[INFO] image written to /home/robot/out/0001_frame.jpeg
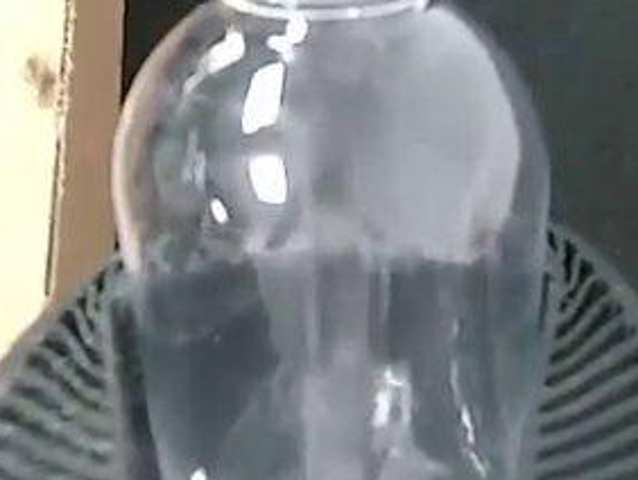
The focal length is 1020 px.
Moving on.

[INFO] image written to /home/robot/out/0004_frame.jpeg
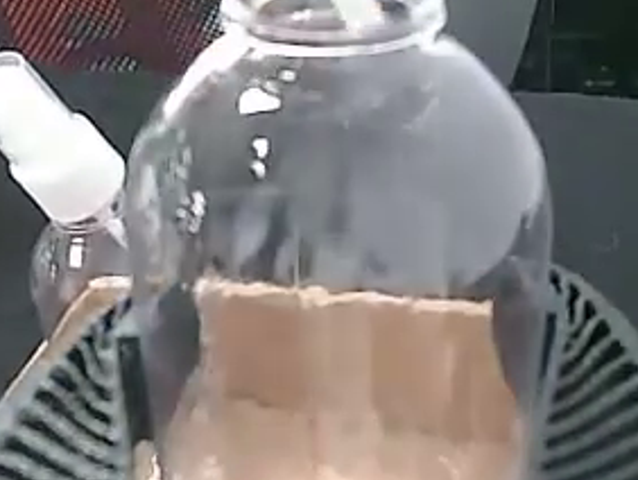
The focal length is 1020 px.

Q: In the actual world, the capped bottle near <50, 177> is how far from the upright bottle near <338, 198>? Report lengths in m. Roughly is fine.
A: 0.17
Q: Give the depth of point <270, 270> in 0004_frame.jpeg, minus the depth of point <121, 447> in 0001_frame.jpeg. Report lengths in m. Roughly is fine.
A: -0.02
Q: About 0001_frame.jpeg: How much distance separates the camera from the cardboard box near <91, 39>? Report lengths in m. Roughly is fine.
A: 0.21
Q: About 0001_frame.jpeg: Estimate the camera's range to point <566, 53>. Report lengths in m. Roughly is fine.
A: 0.23
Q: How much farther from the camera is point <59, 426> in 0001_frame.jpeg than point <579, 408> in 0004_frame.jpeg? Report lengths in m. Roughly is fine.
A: 0.02
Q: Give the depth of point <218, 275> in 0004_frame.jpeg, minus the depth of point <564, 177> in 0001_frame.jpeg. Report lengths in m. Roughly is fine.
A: -0.12
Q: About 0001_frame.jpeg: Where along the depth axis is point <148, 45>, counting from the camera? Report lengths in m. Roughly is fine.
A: 0.24
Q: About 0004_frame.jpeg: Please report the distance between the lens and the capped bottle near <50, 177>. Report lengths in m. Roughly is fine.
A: 0.26
